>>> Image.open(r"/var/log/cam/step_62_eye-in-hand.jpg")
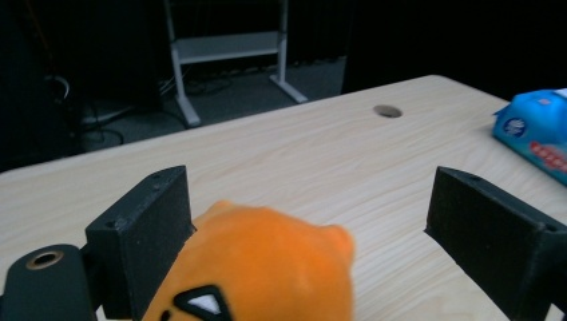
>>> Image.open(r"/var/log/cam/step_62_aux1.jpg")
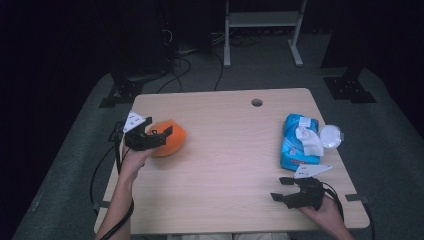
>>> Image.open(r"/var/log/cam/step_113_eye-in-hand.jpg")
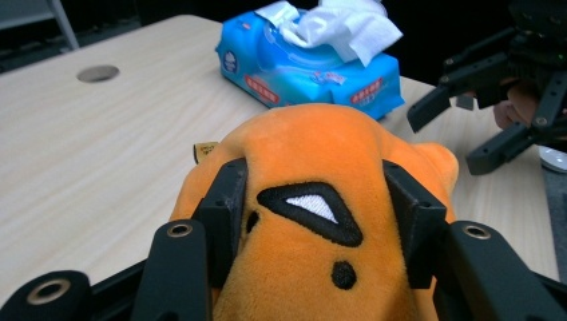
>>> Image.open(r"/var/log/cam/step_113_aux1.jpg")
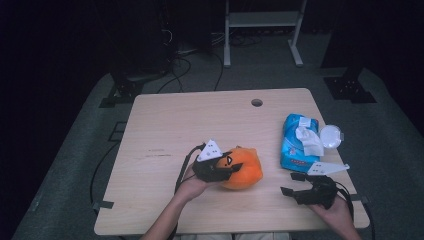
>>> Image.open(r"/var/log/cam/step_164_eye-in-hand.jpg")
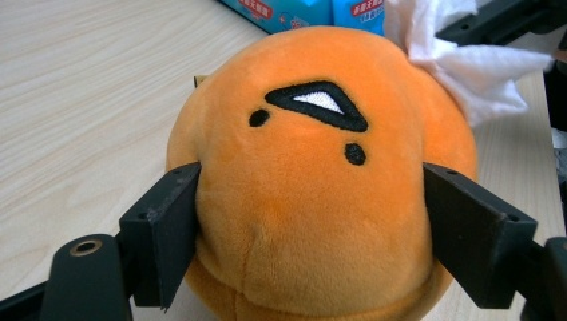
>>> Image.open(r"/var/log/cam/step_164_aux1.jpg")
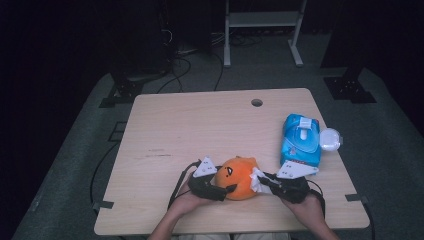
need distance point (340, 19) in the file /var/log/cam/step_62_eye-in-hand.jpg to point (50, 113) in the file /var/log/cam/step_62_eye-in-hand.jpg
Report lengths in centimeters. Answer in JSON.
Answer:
{"answer_cm": 228.8}
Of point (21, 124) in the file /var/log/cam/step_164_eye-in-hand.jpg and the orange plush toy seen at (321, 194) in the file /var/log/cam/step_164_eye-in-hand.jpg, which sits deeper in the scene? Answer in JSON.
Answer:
{"answer": "point (21, 124) in the file /var/log/cam/step_164_eye-in-hand.jpg"}
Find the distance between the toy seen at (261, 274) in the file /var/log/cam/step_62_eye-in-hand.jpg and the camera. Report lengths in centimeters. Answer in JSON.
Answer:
{"answer_cm": 13.4}
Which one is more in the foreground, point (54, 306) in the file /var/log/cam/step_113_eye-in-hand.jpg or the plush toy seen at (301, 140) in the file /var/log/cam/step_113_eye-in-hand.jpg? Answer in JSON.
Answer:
{"answer": "point (54, 306) in the file /var/log/cam/step_113_eye-in-hand.jpg"}
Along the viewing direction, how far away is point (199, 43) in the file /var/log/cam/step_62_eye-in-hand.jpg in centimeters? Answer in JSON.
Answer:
{"answer_cm": 184.6}
